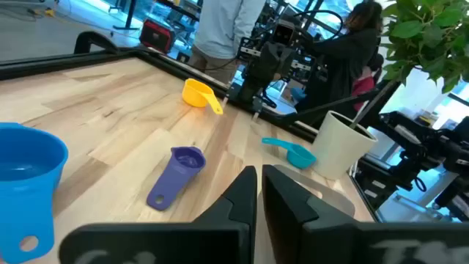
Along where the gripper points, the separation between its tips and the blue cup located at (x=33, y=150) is 0.13 meters.
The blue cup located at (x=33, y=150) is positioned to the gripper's left.
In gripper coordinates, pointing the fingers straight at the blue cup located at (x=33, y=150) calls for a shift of 0.23 meters to the left and 0.05 meters down.
